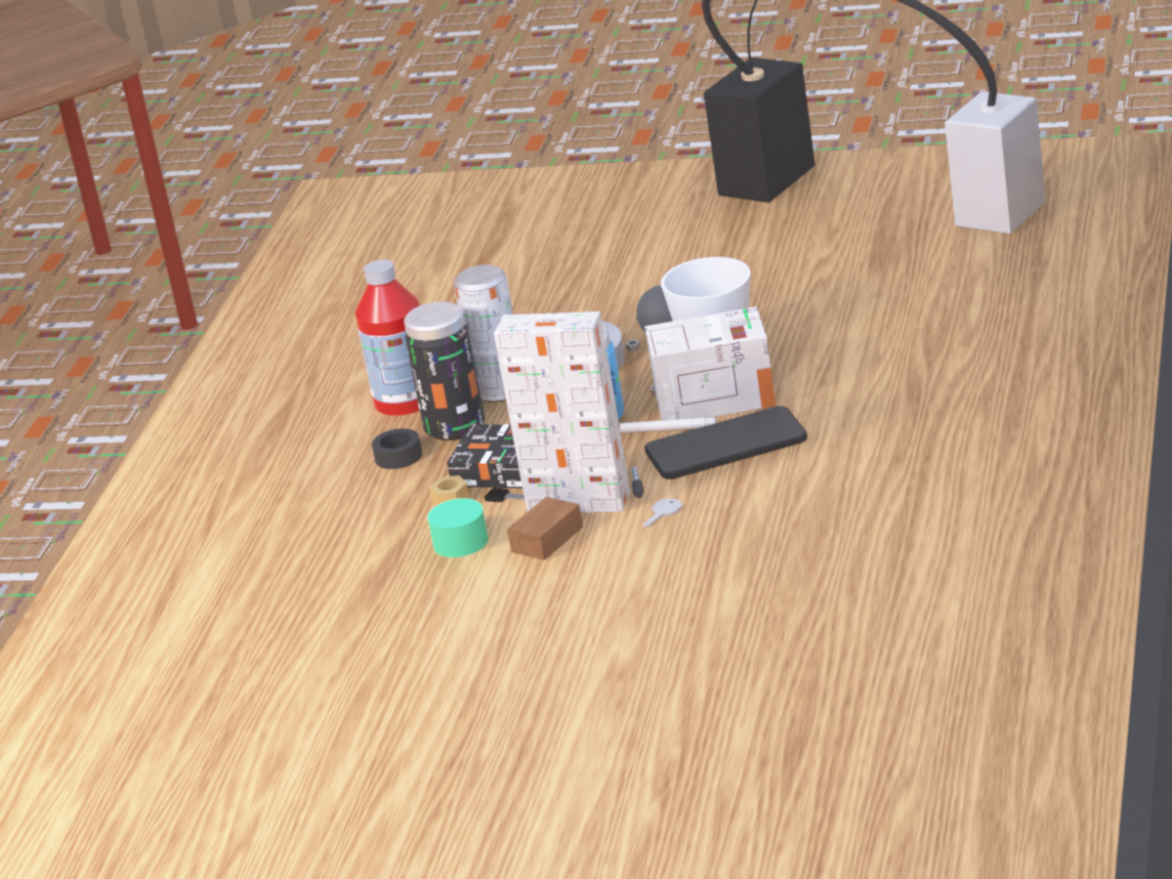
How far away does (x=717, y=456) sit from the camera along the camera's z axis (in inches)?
116.17

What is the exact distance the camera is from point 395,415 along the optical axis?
314.0 centimetres

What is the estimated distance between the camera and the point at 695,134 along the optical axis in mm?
5240

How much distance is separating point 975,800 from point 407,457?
822 millimetres

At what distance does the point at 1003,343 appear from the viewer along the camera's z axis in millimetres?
3080

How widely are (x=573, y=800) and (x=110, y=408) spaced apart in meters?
2.301

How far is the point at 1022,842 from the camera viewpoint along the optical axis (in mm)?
2374

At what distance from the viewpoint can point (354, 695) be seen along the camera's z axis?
2696 millimetres

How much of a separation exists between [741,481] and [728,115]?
25.20 inches

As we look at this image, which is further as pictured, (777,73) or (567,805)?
(777,73)

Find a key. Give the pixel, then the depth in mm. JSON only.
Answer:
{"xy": [502, 495], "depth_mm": 2958}

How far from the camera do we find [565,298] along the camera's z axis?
3.316 metres

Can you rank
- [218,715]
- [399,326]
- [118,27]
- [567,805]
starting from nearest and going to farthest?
[567,805] → [218,715] → [399,326] → [118,27]

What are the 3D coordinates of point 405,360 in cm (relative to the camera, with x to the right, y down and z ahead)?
(-18.2, -7.9, 311.1)

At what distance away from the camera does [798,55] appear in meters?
5.476

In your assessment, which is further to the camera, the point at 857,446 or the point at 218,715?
the point at 857,446

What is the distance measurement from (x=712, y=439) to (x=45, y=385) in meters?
2.037

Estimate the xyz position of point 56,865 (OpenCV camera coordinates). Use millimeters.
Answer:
(-436, 351, 2540)

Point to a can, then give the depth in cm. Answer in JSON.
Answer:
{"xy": [482, 320], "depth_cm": 308.2}
